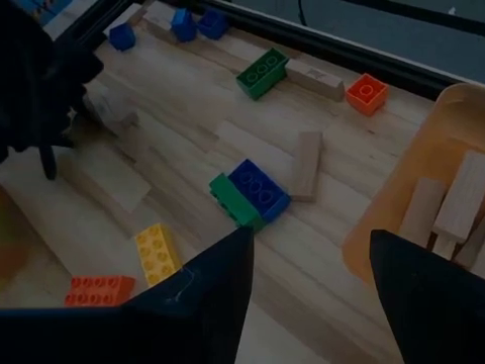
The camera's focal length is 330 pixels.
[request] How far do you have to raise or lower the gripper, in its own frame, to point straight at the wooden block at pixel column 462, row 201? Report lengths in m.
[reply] Down 0.048 m
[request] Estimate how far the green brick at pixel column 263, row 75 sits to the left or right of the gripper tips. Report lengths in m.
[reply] Left 0.039 m
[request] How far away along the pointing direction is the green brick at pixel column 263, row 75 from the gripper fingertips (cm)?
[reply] 32.9 cm
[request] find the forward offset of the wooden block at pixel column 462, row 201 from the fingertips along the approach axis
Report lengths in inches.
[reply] 5.6 in
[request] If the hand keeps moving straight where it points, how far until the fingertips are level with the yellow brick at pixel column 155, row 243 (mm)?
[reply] 200 mm
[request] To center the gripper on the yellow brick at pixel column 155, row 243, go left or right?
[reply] Left
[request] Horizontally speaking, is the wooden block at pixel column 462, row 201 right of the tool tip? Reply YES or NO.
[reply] YES
